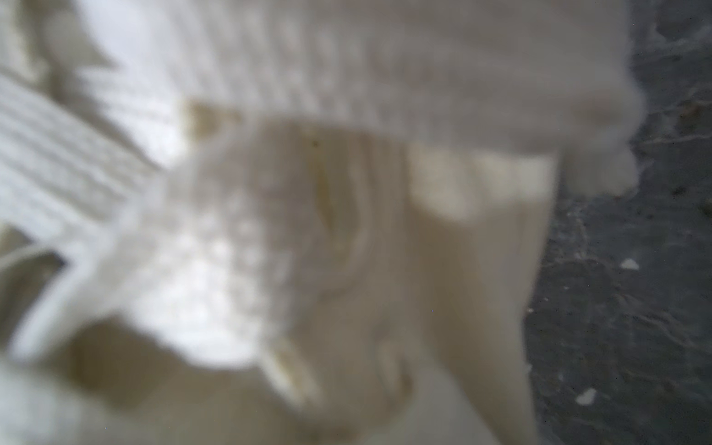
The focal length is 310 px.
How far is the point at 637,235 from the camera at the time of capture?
115 mm

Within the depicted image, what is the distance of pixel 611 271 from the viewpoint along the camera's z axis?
117mm

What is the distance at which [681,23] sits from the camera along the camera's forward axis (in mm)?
116

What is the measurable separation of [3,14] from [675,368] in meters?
0.184

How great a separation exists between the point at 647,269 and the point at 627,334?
22 mm

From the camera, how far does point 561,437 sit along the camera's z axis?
4.62 inches

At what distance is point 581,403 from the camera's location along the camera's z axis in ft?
0.380

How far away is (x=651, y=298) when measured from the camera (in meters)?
0.111

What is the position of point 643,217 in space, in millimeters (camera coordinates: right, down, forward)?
(97, -1, 114)

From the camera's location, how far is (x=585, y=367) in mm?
117

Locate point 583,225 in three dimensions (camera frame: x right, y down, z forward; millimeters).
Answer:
(84, 1, 122)

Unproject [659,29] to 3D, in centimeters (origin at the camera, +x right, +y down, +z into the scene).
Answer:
(10.6, -6.3, 11.9)

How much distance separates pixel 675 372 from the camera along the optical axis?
106mm

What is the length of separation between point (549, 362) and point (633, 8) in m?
0.126

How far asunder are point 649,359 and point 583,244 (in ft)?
0.125

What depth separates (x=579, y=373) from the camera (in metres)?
0.117
